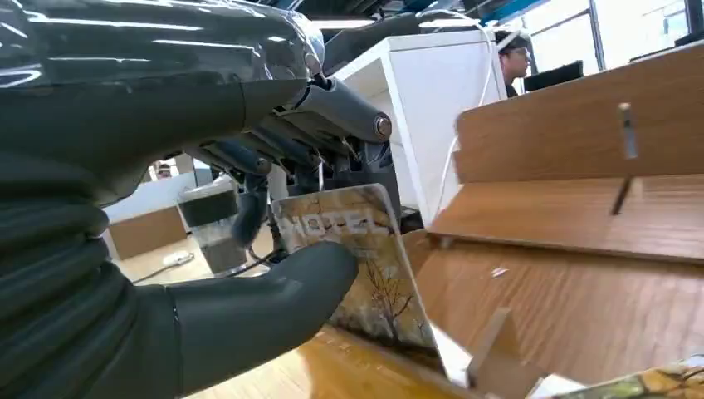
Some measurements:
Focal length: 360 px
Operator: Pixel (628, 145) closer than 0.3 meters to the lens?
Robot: yes
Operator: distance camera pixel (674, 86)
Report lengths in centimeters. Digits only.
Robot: 15.0
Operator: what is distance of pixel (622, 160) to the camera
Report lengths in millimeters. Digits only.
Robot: 172
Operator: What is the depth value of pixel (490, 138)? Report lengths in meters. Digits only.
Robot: 0.225
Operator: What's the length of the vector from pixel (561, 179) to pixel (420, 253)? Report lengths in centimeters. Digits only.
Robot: 8.9
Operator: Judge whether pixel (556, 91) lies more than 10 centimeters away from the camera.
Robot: yes
